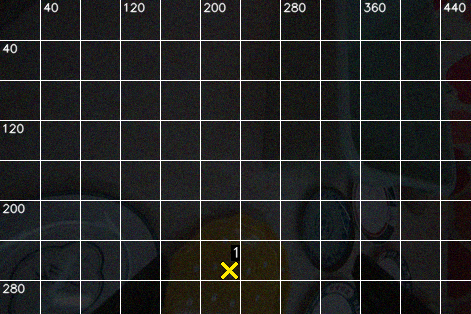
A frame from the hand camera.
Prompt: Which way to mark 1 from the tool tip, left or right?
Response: left

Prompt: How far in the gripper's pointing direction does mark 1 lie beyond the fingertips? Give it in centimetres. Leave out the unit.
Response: 12.1

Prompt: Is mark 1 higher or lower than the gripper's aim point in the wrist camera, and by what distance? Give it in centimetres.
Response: 18.6 down

